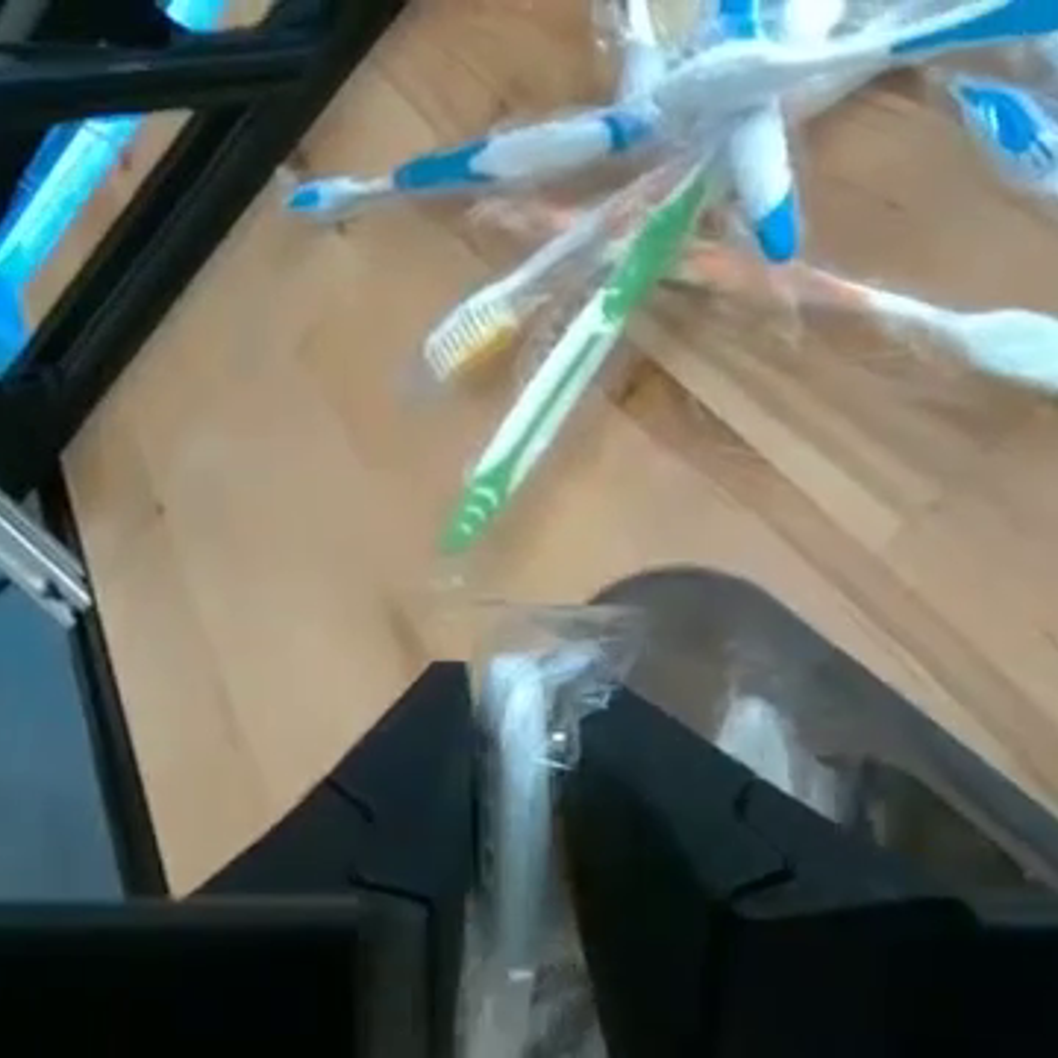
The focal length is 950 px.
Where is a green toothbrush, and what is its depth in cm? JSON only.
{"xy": [571, 365], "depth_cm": 26.2}
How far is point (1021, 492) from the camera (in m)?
0.19
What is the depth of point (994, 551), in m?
0.19
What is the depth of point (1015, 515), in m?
0.19
